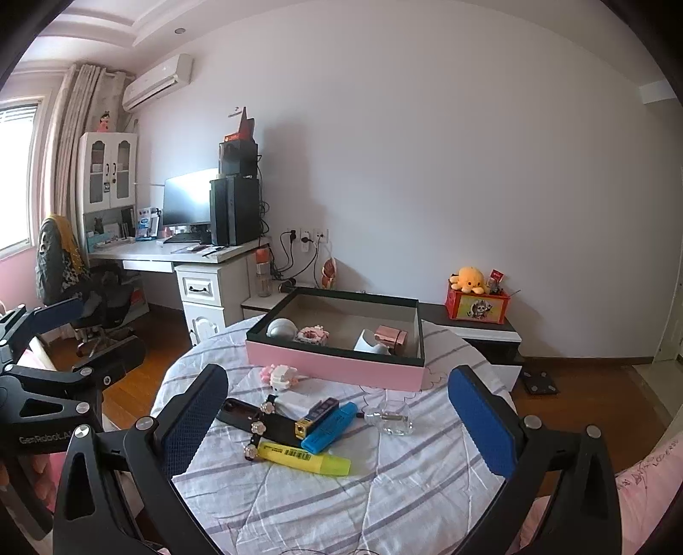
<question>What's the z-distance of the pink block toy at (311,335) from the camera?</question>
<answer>Roughly 46 cm from the viewpoint.</answer>
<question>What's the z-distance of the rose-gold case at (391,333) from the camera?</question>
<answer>Roughly 43 cm from the viewpoint.</answer>
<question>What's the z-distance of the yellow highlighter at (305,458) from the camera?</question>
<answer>Roughly 24 cm from the viewpoint.</answer>
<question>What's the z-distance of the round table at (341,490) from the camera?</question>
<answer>Roughly 21 cm from the viewpoint.</answer>
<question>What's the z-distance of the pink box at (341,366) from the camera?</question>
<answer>Roughly 37 cm from the viewpoint.</answer>
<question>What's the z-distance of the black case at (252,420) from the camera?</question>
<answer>Roughly 28 cm from the viewpoint.</answer>
